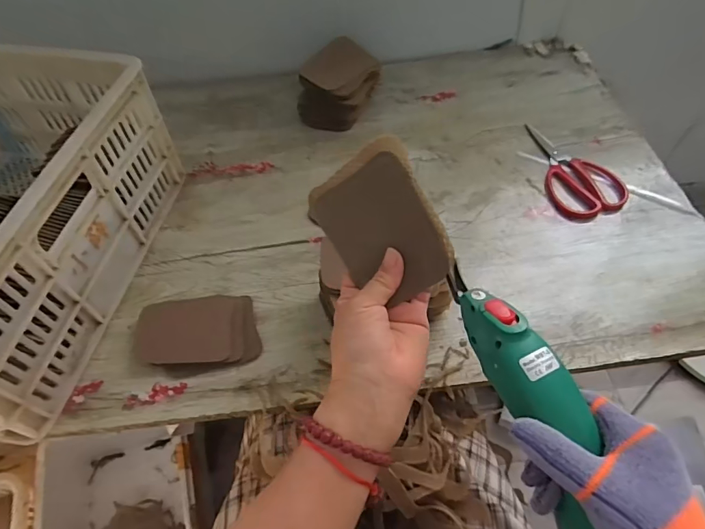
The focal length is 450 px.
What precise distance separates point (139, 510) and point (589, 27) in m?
1.254

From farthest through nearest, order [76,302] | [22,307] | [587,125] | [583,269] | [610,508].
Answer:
1. [587,125]
2. [583,269]
3. [76,302]
4. [22,307]
5. [610,508]

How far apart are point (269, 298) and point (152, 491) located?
648mm

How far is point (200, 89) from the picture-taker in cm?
81.7

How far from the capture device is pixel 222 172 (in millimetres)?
703

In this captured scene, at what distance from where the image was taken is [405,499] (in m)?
0.427

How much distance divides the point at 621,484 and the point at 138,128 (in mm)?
605

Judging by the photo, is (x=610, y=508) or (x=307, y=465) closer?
(x=610, y=508)

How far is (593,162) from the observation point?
0.669m

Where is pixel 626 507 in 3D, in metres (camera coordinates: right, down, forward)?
(0.149, 0.132, 0.247)

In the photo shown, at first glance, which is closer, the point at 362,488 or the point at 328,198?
the point at 362,488

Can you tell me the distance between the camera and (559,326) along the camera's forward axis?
534 mm

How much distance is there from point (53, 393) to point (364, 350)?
15.09 inches

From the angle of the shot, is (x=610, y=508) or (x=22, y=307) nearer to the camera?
(x=610, y=508)

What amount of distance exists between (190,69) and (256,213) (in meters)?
0.347

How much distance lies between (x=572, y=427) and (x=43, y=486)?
3.032 ft

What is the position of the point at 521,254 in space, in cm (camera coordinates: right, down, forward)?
(21.8, -1.3, 58.6)

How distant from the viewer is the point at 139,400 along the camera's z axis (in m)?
0.496

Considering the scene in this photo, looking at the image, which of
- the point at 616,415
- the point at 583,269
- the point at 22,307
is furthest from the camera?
the point at 583,269

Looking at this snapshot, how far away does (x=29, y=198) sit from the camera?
0.417 meters

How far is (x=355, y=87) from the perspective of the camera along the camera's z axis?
0.699m

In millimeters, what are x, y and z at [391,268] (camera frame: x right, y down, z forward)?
(30, 3, 350)

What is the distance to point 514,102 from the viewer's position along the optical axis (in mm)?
769
